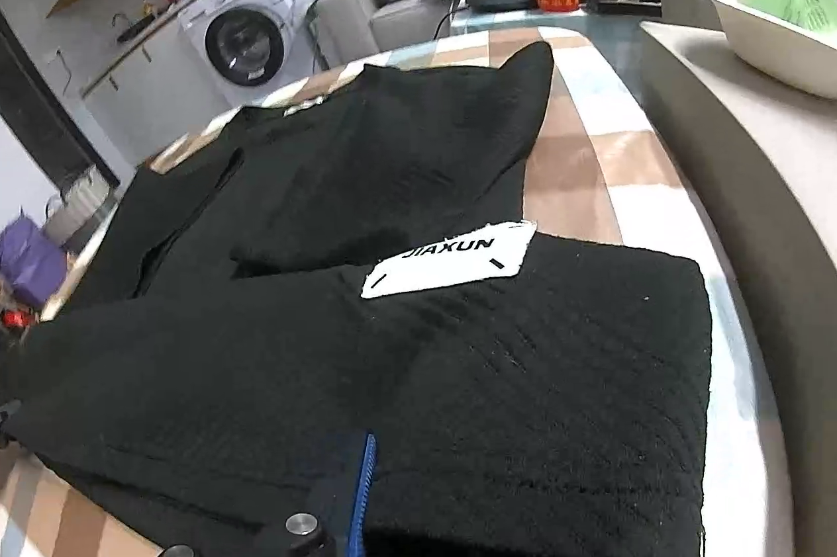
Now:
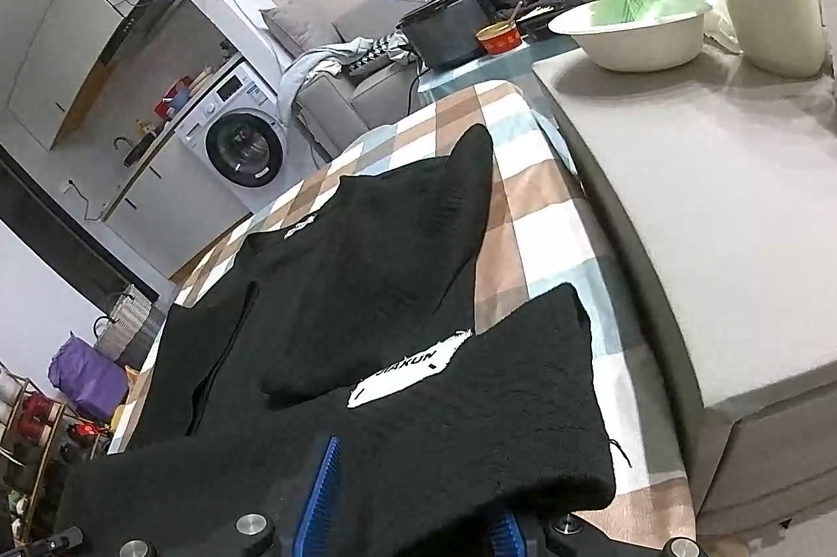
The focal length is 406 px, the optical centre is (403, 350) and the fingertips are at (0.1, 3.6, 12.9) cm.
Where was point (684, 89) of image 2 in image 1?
[833, 124]
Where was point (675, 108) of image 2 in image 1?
[828, 136]
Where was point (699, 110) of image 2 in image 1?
out of view
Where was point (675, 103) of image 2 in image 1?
[826, 132]
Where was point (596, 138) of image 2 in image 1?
[746, 113]
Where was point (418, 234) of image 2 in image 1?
[458, 125]
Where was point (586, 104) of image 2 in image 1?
[720, 82]
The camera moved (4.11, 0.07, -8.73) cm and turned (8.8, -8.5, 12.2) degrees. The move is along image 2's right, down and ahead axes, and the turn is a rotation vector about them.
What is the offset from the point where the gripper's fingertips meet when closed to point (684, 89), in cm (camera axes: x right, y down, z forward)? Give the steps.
In image 1: (833, 124)
Lens distortion: too large to triangulate
Depth by eye ≈ 16.9 cm
Right of the camera ≈ 17.6 cm
Down from the camera ≈ -16.4 cm
Offset = (right, down, depth) − fingertips = (17.6, -16.4, 16.9) − (0.1, 3.6, 12.9) = (17.5, -20.0, 4.0) cm
Between the fingers? no
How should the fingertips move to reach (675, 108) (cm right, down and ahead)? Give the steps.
In image 1: (828, 136)
Lens distortion: too large to triangulate
Depth by eye ≈ 16.5 cm
Right of the camera ≈ 15.8 cm
Down from the camera ≈ -14.1 cm
Offset = (right, down, depth) − fingertips = (15.8, -14.1, 16.5) − (0.1, 3.6, 12.9) = (15.7, -17.7, 3.6) cm
Between the fingers? no
